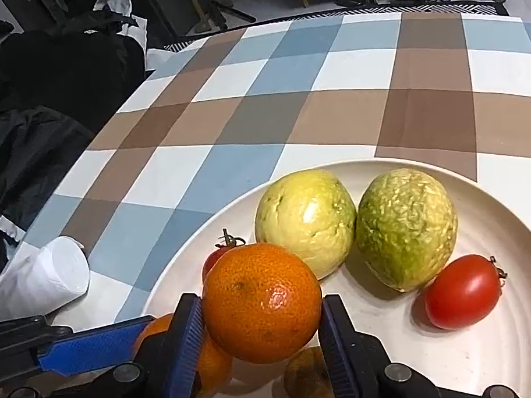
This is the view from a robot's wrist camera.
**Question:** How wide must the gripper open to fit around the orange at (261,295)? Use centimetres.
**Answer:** 3.8cm.

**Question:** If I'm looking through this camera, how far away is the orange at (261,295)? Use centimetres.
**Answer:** 10.7cm.

